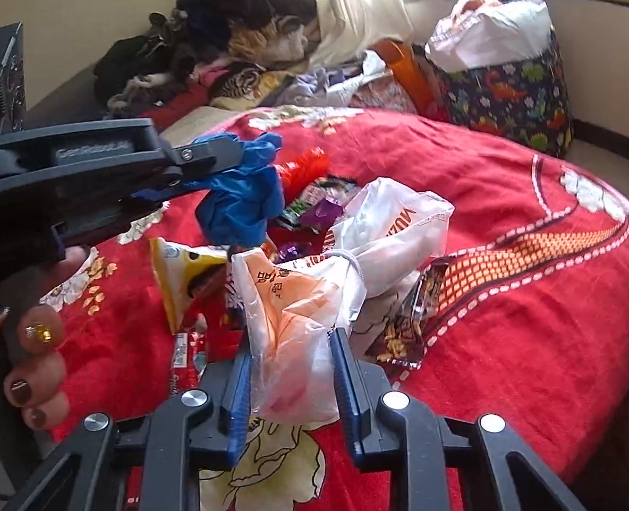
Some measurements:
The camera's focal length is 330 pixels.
Q: Which has the larger depth value, the brown snack packet at (409, 327) or pixel (223, 82)?
A: pixel (223, 82)
Q: So is the yellow-and-white packet at (186, 274) further from the camera than 100 millimetres, would you say? Yes or no?
A: yes
Q: Distance between the yellow-and-white packet at (186, 274) and the brown snack packet at (409, 327) please
Roughly is fine. Don't use digits.
A: one hundred sixty-eight millimetres
Q: Distance of the knotted orange-and-white bag at (297, 311) from the lens? Roughly is fine. Don't use digits.
A: one hundred eighteen millimetres
Q: Of pixel (561, 176) and pixel (352, 407), which lies nearer to the camera?
A: pixel (352, 407)
Q: What depth does the camera see pixel (370, 483) at? Roughly is fine. Don't use digits.
A: one hundred twenty-five millimetres
Q: Relative to the camera, is pixel (105, 150) nearer than pixel (146, 182)? Yes or no?
A: yes
